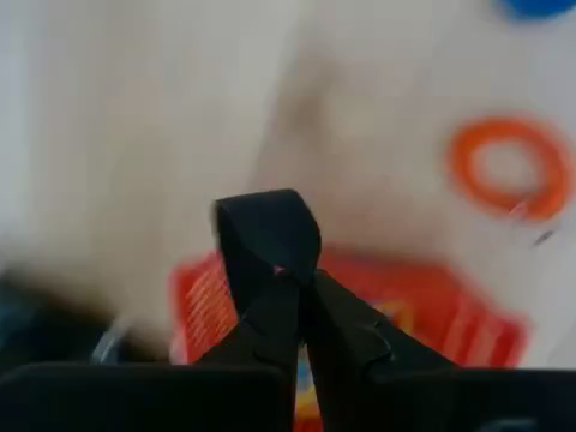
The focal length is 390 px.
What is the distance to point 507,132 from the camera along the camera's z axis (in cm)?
18.3

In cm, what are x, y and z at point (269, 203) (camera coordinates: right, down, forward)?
(-0.6, -0.4, 11.3)

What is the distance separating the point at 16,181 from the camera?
24.2 centimetres

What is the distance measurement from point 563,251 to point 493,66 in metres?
0.10

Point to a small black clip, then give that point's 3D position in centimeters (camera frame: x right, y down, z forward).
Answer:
(262,234), at (-0.7, 0.5, 10.7)

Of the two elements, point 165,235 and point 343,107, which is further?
point 165,235

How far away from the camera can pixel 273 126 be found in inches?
7.90

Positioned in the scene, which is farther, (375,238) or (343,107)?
(375,238)

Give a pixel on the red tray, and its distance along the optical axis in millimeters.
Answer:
(417, 324), 226 millimeters

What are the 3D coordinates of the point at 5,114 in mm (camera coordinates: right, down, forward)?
(-172, -62, 224)

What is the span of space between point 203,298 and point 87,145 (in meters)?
0.12

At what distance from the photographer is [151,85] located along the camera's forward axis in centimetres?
20.3

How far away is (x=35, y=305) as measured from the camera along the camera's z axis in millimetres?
260

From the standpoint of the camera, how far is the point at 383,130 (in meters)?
0.19

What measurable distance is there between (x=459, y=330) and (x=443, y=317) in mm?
11

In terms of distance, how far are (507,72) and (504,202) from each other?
0.06 m

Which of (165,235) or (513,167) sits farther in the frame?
(165,235)

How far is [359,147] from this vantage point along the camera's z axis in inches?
7.76

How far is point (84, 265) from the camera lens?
0.849 ft
